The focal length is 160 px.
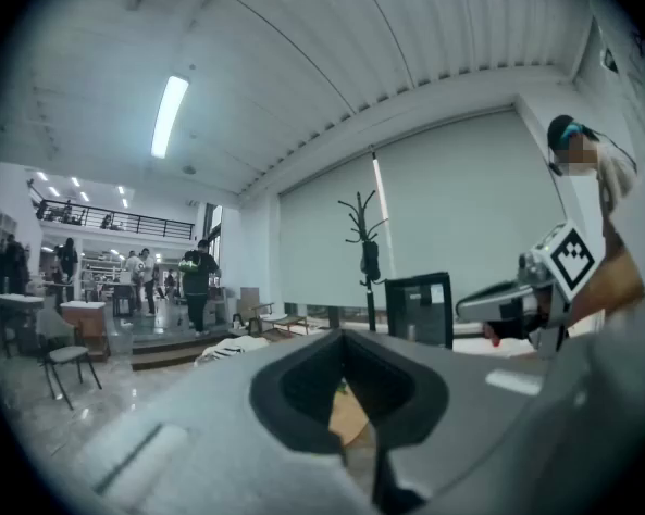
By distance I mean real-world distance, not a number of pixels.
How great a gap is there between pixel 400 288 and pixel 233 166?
2.730 metres

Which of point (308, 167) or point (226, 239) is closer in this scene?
point (308, 167)

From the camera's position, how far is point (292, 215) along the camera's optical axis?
244.0 centimetres

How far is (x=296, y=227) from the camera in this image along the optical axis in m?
2.363

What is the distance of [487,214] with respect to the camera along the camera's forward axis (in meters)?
0.972

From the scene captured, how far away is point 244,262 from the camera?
2912 mm

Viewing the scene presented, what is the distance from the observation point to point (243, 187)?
110.12 inches

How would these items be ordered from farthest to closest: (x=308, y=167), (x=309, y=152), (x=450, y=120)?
(x=308, y=167), (x=309, y=152), (x=450, y=120)

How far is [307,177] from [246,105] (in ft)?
4.106

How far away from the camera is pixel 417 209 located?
4.495ft

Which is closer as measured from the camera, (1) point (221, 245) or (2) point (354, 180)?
(2) point (354, 180)

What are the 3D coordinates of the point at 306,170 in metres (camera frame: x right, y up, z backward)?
(-0.242, 1.222, -2.121)

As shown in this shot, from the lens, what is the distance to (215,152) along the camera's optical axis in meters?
1.803

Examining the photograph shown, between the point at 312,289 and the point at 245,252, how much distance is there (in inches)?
62.61

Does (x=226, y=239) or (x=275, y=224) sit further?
(x=226, y=239)

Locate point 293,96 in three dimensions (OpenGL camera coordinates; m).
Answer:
(-0.323, 1.578, -1.190)

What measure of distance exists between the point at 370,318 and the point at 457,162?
1.608 meters

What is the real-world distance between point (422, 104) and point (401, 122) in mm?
288

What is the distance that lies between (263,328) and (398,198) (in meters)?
2.602

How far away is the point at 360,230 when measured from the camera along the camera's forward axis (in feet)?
3.822

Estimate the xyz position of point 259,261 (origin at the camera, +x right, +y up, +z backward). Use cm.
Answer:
(-101.2, -6.8, -257.6)

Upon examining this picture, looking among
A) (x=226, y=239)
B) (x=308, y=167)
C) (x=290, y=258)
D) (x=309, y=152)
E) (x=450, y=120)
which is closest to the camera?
(x=450, y=120)

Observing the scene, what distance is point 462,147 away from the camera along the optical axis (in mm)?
1046
